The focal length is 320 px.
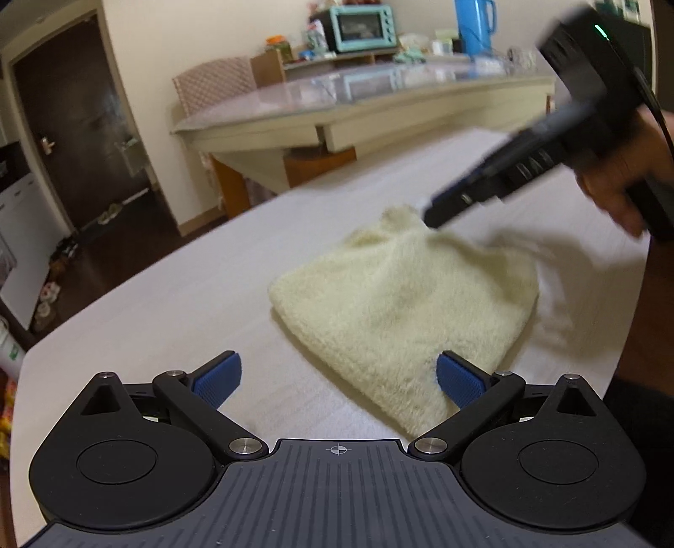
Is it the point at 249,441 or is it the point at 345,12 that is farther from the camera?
the point at 345,12

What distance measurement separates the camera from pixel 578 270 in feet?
0.65

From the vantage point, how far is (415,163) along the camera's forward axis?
0.40 meters

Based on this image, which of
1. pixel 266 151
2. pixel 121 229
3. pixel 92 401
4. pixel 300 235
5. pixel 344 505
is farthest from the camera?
pixel 121 229

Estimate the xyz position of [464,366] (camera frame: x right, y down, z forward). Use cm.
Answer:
(5.2, 3.6, 11.9)

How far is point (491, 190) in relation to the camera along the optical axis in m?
0.17

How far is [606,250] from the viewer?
0.20 m

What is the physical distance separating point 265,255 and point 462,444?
258 millimetres

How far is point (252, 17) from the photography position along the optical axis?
4.206 ft

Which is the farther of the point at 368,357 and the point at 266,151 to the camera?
the point at 266,151

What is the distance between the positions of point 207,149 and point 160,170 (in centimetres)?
132.7

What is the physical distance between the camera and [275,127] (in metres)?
0.39

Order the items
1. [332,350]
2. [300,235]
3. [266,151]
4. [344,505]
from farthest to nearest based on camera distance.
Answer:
1. [266,151]
2. [300,235]
3. [332,350]
4. [344,505]

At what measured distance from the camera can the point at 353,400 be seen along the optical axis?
0.542 ft

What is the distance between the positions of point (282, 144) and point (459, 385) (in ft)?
1.29

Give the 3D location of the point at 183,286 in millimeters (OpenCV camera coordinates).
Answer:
(-149, 9, 281)

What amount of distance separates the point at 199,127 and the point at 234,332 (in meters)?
0.45

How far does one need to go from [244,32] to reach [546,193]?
180.0cm

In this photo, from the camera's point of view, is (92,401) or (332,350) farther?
(332,350)

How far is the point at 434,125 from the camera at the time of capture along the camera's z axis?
50.2 centimetres

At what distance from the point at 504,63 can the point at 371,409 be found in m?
1.03

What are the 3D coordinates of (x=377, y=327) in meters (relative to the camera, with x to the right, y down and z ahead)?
(0.026, 0.032, 0.197)

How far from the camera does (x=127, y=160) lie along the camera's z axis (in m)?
2.12
